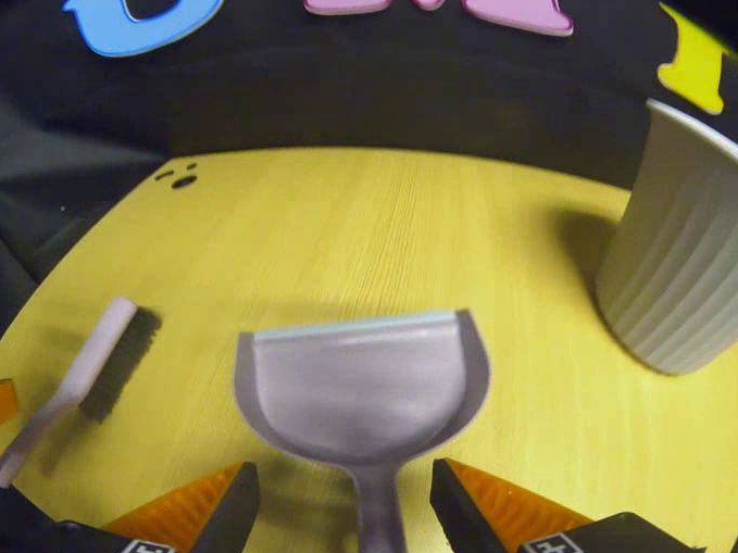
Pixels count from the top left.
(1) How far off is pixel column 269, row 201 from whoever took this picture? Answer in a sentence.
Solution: Along the camera's viewing axis, pixel column 269, row 201 is 40.2 centimeters out.
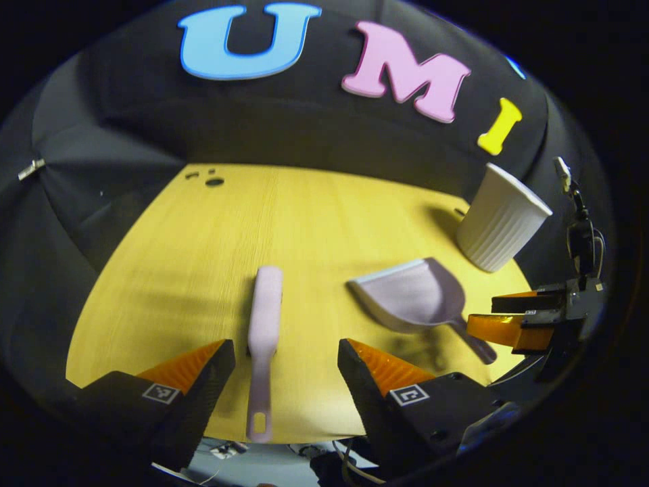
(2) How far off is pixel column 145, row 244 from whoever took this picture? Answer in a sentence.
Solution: Along the camera's viewing axis, pixel column 145, row 244 is 28.5 centimeters out.
